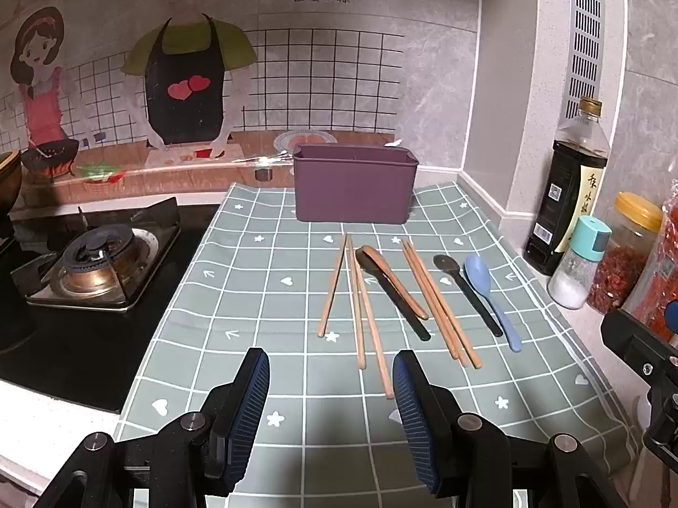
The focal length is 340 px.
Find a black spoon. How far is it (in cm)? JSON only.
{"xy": [448, 265], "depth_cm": 44.0}
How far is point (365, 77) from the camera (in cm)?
53.3
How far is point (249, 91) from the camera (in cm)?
53.9
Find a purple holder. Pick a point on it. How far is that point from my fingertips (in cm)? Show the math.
Where the fingertips would meet: at (328, 355), depth ≈ 13.1 cm
Purple holder: at (341, 183), depth ≈ 49.5 cm
Ahead = object depth - fingertip depth = 49.5 - 13.1 = 36.4 cm
Right of the fingertips ≈ 1.9 cm
Down from the fingertips ≈ -16.1 cm
Straight-line distance = √(ahead² + right² + down²) = √(36.4² + 1.9² + (-16.1)²) = 39.8 cm
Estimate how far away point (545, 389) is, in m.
0.264
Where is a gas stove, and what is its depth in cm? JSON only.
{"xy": [57, 304], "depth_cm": 33.1}
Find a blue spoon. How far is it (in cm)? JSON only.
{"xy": [475, 267], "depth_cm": 40.9}
